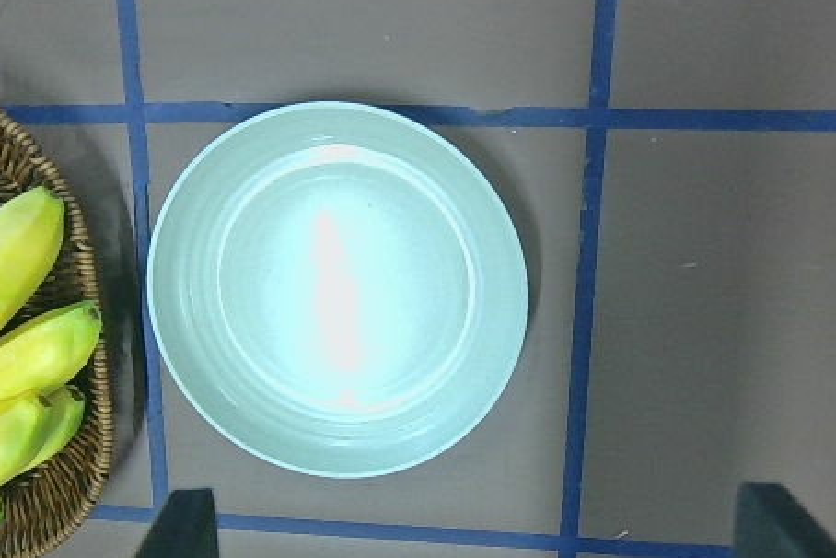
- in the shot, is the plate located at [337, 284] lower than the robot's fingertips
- no
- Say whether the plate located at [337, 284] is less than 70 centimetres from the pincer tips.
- yes
